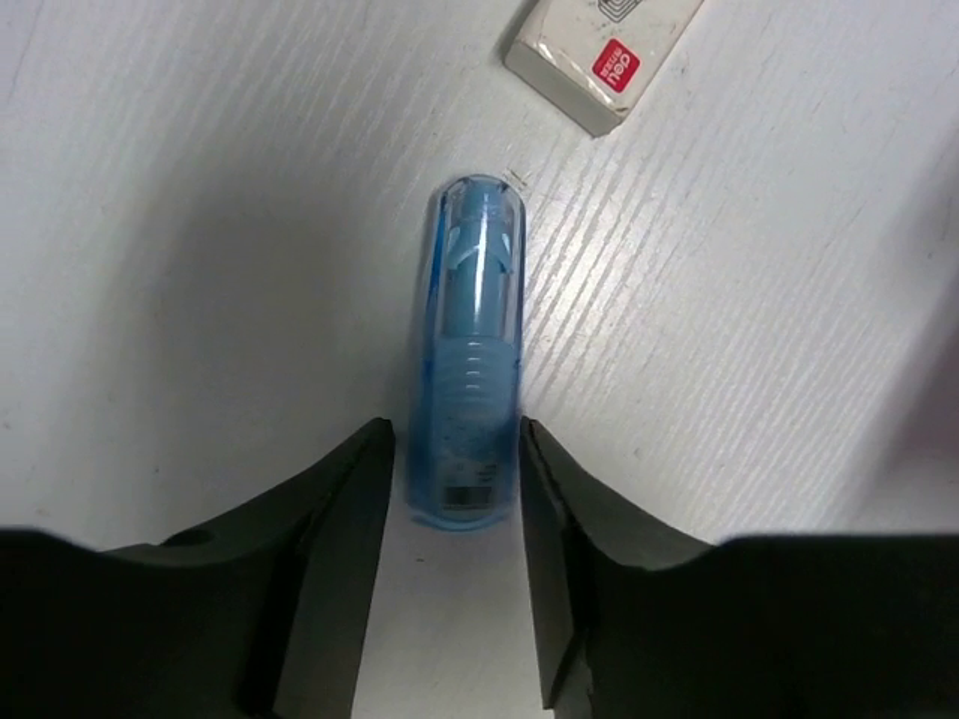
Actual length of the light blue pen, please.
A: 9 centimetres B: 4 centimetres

A

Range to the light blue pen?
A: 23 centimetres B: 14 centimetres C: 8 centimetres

B

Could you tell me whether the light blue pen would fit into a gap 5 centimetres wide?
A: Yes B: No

A

